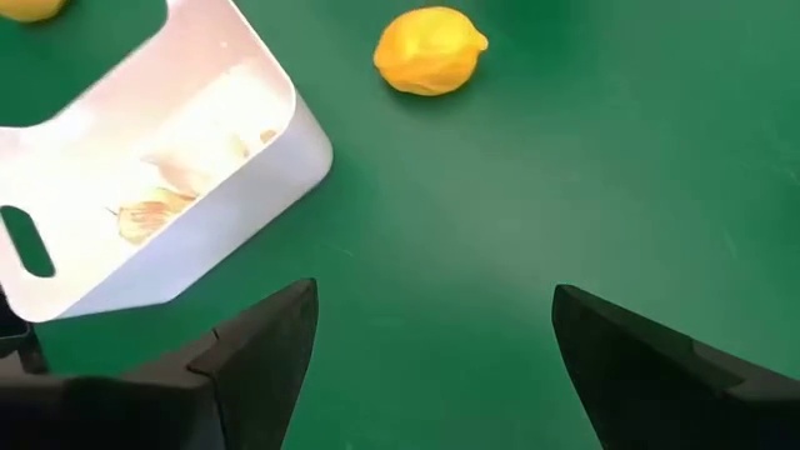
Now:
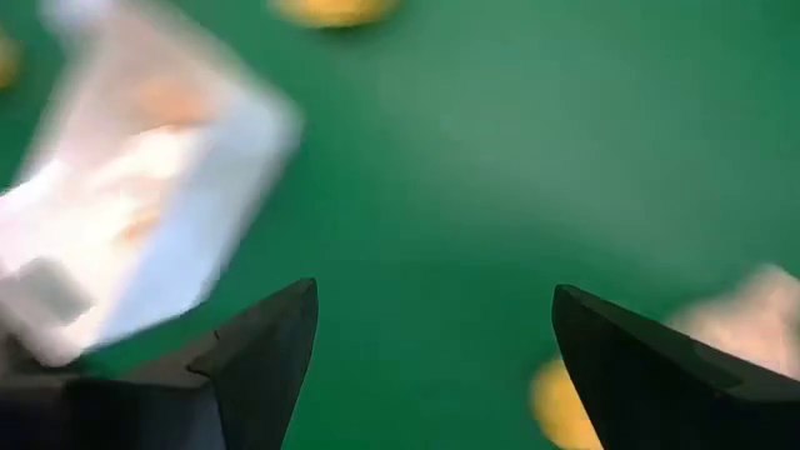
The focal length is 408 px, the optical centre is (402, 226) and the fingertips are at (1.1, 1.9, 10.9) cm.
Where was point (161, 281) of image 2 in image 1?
[157, 272]
